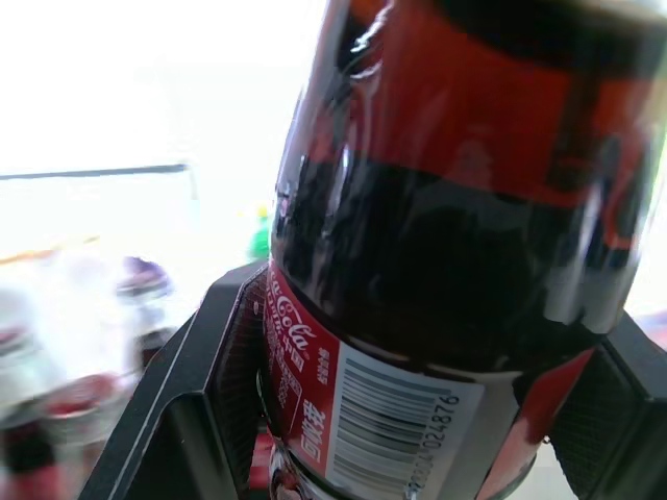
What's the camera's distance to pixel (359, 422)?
5.6 centimetres

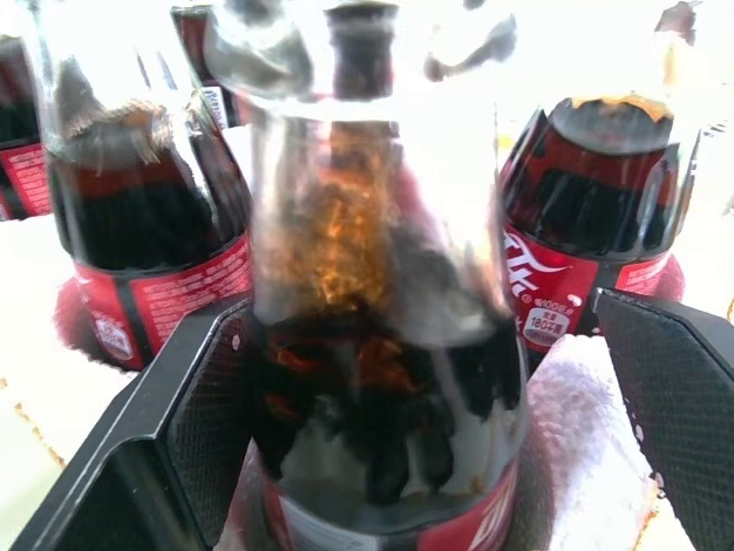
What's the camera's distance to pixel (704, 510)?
6.5 centimetres

